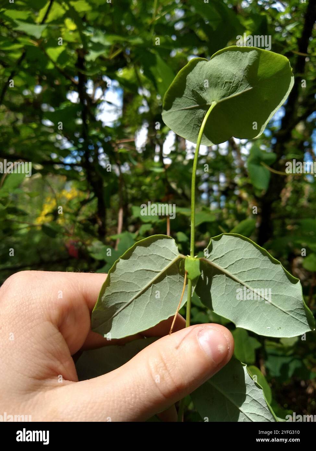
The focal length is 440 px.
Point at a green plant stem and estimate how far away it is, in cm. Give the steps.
Pixel: (193, 235)
Edges: (177, 420), (213, 102)
Size in the image = sqrt((213 - 177)^2 + (420 - 102)^2) = 320 px
Physical size ≈ 13.6 cm
Depth = focal length * physical size / size in the image = 440 * 13.6 / 320 = 18.7 cm
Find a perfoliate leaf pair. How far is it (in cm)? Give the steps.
Pixel: (217, 287)
Edges: (104, 286), (300, 291)
Size in the image = sqrt((300 - 104)^2 + (291 - 286)^2) = 196 px
Physical size ≈ 8.4 cm
Depth = focal length * physical size / size in the image = 440 * 8.4 / 196 = 18.9 cm
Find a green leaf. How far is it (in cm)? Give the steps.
Pixel: (231, 92)
Edges: (163, 118), (291, 70)
Size in the image = sqrt((291 - 163)^2 + (118 - 70)^2) = 137 px
Physical size ≈ 5.8 cm
Depth = focal length * physical size / size in the image = 440 * 5.8 / 137 = 18.6 cm
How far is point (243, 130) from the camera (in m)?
0.20
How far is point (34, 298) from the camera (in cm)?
22.7
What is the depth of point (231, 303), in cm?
18.6
